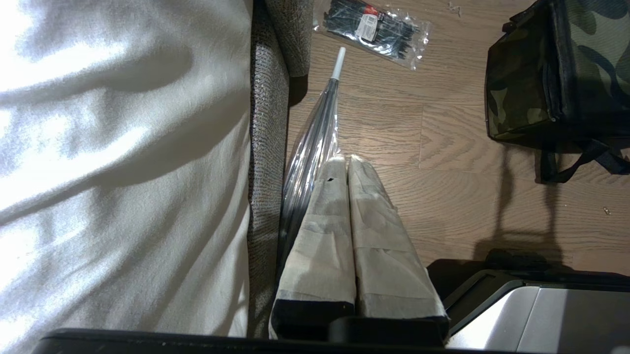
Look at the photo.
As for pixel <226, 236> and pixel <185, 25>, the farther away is pixel <226, 236>.
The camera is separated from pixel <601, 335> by 370mm.
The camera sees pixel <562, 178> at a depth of 578mm.
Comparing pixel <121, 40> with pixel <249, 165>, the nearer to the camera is pixel <121, 40>.
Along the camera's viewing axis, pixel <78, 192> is 104mm out.
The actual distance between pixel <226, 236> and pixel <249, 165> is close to 76mm.
